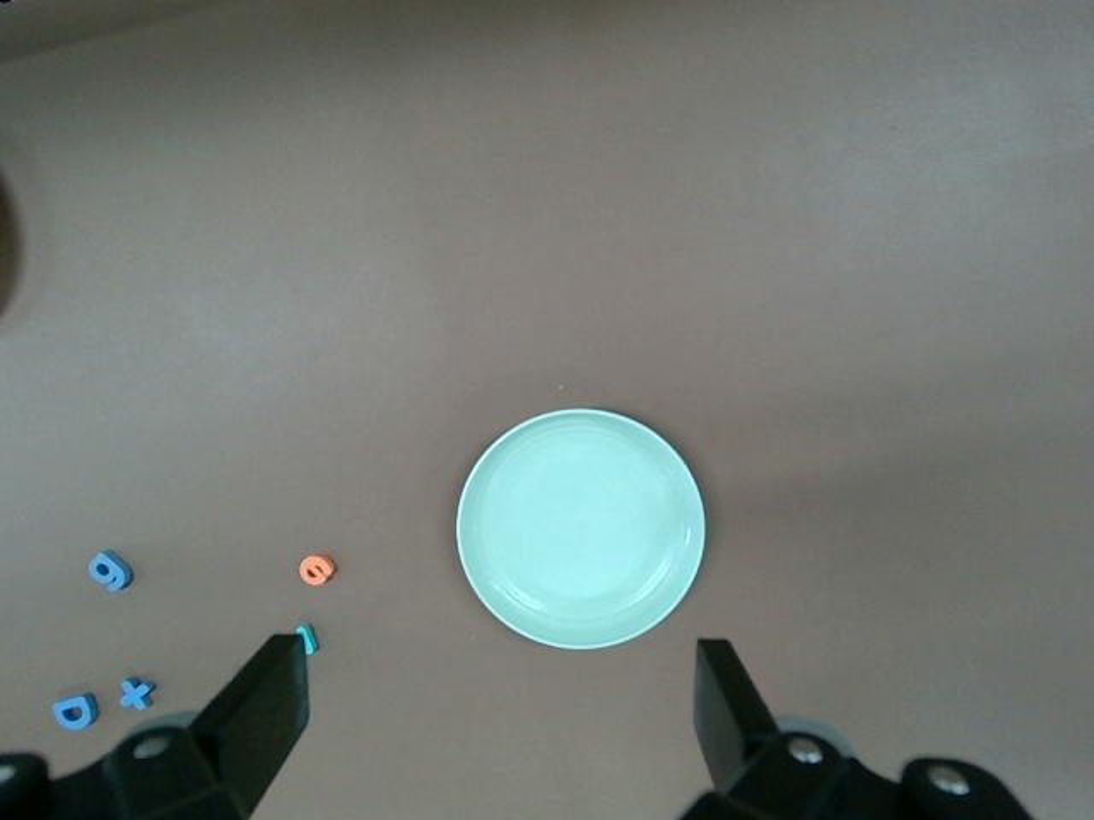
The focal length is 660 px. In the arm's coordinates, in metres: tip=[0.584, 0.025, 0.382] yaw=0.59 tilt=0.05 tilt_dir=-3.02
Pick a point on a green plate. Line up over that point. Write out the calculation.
Green plate: at (582, 528)
Spot straight below the gripper: (553, 442)
Offset right in the image: about 0.023 m
Offset up in the image: about -0.073 m
Image right, in the arm's axes = (cos(yaw), sin(yaw)) = (cos(0.59), sin(0.59)) = (0.831, 0.556)
Image up, in the arm's axes = (-sin(yaw), cos(yaw)) = (-0.556, 0.831)
Move = offset right * image right + offset up * image up = 0.023 * (0.831, 0.556) + (-0.073) * (-0.556, 0.831) = (0.060, -0.048) m
New position = tip + move = (0.584, 0.025) + (0.060, -0.048) = (0.644, -0.023) m
Length of the move = sqrt(0.060^2 + (-0.048)^2) = 0.077 m
Already lined up (within 0.02 m)? 0.077 >= 0.02, so no
